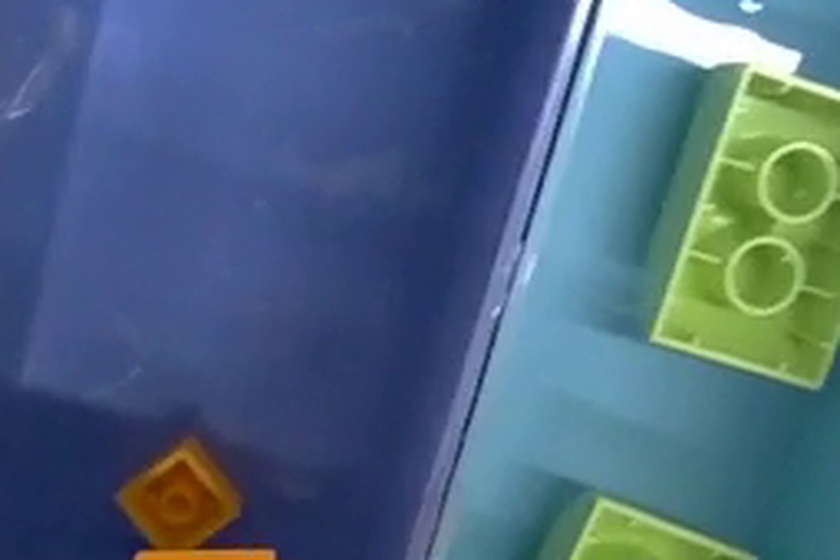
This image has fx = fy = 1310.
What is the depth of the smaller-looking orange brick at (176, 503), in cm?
23.7
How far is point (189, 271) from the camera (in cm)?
23.3
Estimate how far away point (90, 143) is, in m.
0.227
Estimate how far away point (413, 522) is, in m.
0.180
